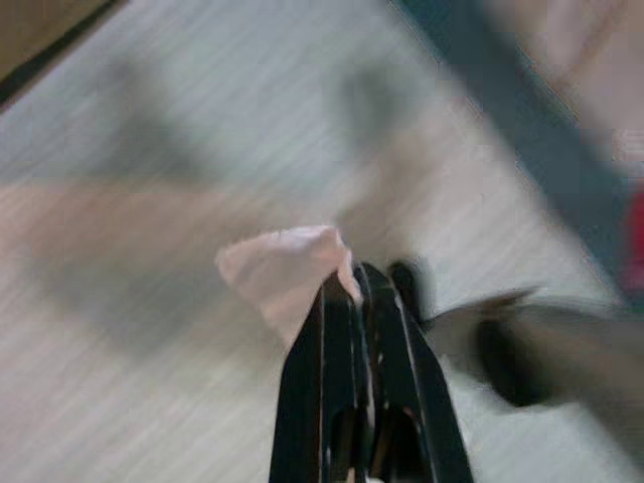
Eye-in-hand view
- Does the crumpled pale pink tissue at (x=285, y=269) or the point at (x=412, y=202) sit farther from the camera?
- The point at (x=412, y=202) is farther.
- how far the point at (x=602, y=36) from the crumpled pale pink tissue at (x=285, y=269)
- I'd say 45.7 centimeters.
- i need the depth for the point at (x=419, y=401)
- Maybe 6.6 centimeters.
